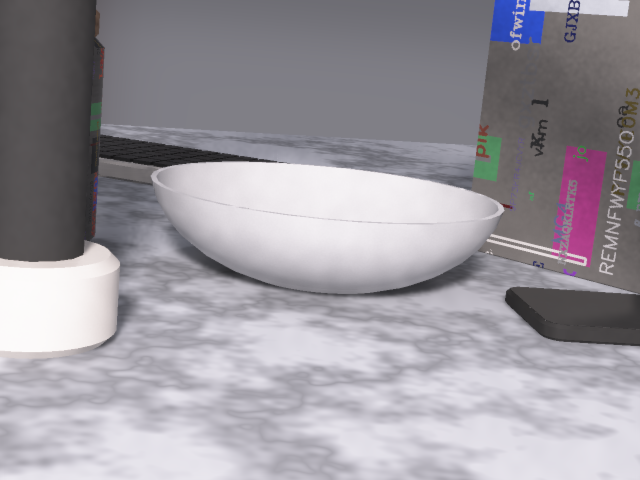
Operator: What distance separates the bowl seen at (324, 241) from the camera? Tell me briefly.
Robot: Close to 47.3 cm.
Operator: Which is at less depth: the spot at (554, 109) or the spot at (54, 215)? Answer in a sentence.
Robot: The spot at (54, 215) is nearer.
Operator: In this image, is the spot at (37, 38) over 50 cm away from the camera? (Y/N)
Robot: N
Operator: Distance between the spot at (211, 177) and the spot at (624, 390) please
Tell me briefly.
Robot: Roughly 28.9 cm.
